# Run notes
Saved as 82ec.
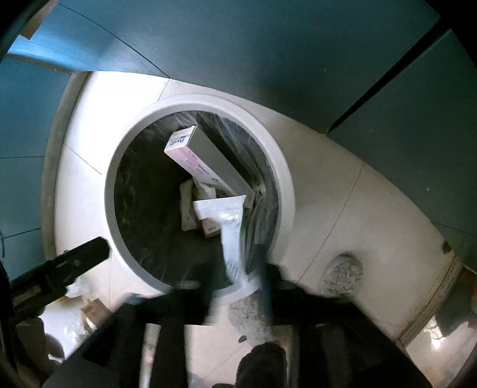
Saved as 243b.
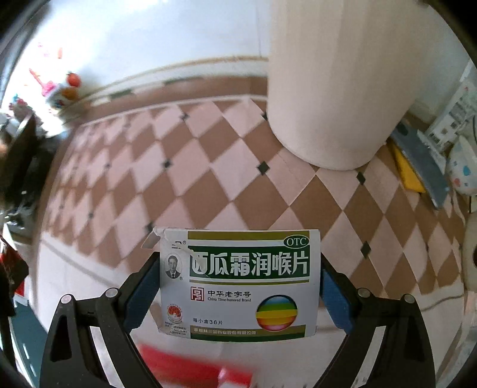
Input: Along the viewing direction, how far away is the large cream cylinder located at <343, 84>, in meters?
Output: 0.094 metres
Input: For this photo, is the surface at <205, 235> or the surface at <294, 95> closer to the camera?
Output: The surface at <205, 235>
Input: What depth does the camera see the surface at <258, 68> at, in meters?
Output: 0.231 metres
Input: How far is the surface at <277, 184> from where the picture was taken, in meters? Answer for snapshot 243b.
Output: 0.192 metres
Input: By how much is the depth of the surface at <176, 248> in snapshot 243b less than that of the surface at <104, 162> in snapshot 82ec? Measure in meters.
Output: 0.400 metres
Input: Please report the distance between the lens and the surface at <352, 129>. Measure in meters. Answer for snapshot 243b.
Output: 0.128 metres
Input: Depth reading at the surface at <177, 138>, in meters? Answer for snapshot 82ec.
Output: 0.203 metres
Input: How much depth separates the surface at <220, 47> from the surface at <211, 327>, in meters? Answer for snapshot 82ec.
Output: 0.337 metres
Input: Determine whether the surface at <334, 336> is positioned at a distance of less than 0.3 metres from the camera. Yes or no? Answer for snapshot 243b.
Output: Yes
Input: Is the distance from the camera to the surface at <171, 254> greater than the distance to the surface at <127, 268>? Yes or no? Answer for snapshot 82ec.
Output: Yes
